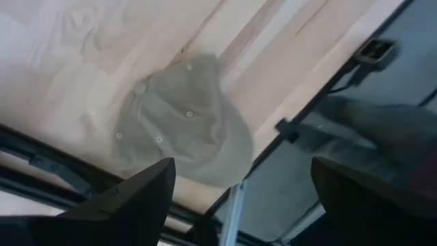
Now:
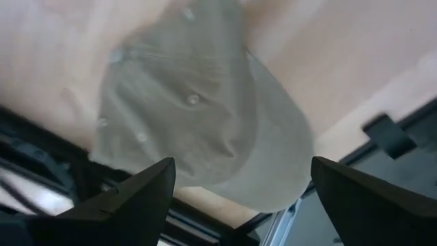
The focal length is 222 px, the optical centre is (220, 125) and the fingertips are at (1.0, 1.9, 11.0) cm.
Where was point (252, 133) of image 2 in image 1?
[224, 131]
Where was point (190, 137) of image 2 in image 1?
[188, 136]
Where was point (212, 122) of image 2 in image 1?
[201, 126]
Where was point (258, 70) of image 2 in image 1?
[223, 97]
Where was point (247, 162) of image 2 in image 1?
[221, 150]
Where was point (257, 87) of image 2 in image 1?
[224, 106]
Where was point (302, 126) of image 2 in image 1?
[245, 128]
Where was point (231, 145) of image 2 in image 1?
[216, 138]
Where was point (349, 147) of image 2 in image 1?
[270, 139]
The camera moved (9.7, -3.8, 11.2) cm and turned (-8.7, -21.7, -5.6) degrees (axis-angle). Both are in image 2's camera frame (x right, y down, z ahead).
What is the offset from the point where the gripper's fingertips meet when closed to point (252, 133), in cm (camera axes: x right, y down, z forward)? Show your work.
In image 1: (224, 131)
Lens distortion: small
Without the rotation = (224, 131) rotated by (8.7, 21.7, 5.6) degrees = (314, 101)
Parallax in x = 314 − 252 = 62 px
Pixels from centre = 314 − 220 = 94 px
Depth = (focal length × move right − pixels from centre × move ahead) / parallax = (222 × 9.7 − 94 × 11.2) / 62 = (2153.4 − 1052.8) / 62 = 1100.6 / 62 = 17.8 cm
Right of the camera = (x − centre x) × depth / focal length = (252 − 220) × 17.8 / 222 = 2.6 cm
Down from the camera = (y − centre y) × depth / focal length = (133 − 125) × 17.8 / 222 = 0.6 cm
From the fingertips = (right, down, depth) − fingertips = (2.6, 0.6, 17.8) − (1.0, 1.9, 11.0) = (1.6, -1.3, 6.8) cm
Is that point where the fingertips would close? no
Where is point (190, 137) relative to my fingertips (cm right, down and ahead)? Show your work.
In image 1: (188, 136)
Lens distortion: small
Without the rotation = (188, 136) rotated by (8.7, 21.7, 5.6) degrees = (274, 103)
Parallax in x = 274 − 190 = 84 px
Pixels from centre = 274 − 220 = 54 px
Depth = (focal length × move right − pixels from centre × move ahead) / parallax = (222 × 9.7 − 54 × 11.2) / 84 = (2153.4 − 604.8) / 84 = 1548.6 / 84 = 18.4 cm
Right of the camera = (x − centre x) × depth / focal length = (190 − 220) × 18.4 / 222 = -2.5 cm
Down from the camera = (y − centre y) × depth / focal length = (137 − 125) × 18.4 / 222 = 1.0 cm
From the fingertips = (right, down, depth) − fingertips = (-2.5, 1.0, 18.4) − (1.0, 1.9, 11.0) = (-3.5, -0.9, 7.4) cm
Is that point where the fingertips would close? no
